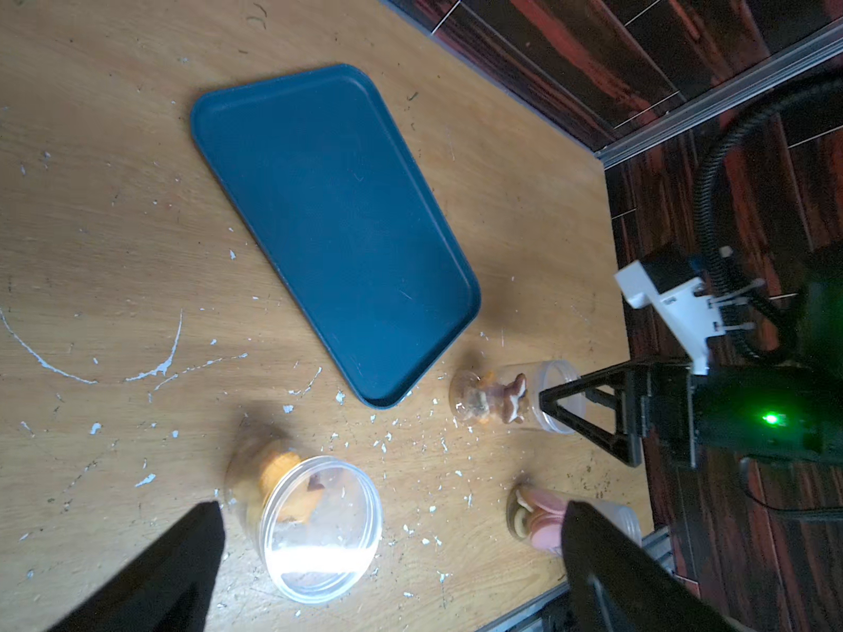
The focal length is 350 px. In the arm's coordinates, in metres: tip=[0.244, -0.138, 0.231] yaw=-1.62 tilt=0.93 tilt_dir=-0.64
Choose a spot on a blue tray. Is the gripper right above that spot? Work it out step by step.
Blue tray: at (297, 139)
Spot straight below the gripper: (211, 455)
Gap right in the image ≈ 0.044 m
Gap up in the image ≈ 0.279 m
Image right, in the arm's axes = (cos(yaw), sin(yaw)) = (cos(-1.62), sin(-1.62)) = (-0.049, -0.999)
Image up, in the arm's axes = (-sin(yaw), cos(yaw)) = (0.999, -0.049)
Move = gap right × image right + gap up × image up = 0.044 × (-0.049, -0.999) + 0.279 × (0.999, -0.049) = (0.277, -0.058) m
Goal = tip + move = (0.244, -0.138) + (0.277, -0.058) = (0.521, -0.196) m
Distance to move = √(0.277² + (-0.058)²) = 0.283 m
Lined up (within 0.02 m)? 0.283 ≥ 0.02, so no
